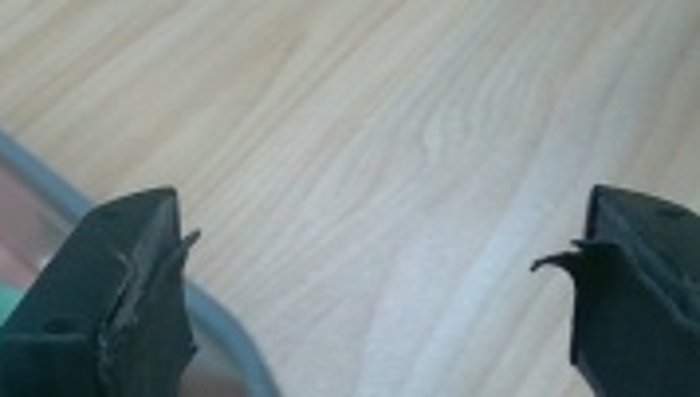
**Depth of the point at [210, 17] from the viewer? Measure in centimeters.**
34.8

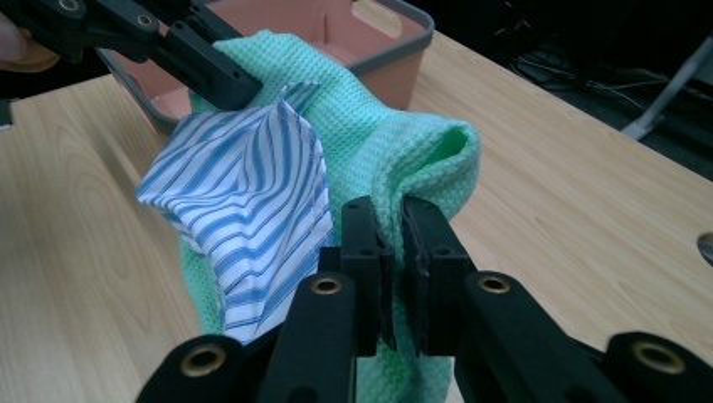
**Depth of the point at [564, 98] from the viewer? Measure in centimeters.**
158.0

